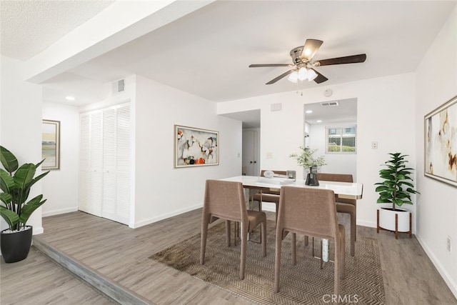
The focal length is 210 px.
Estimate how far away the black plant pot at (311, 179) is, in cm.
228.3
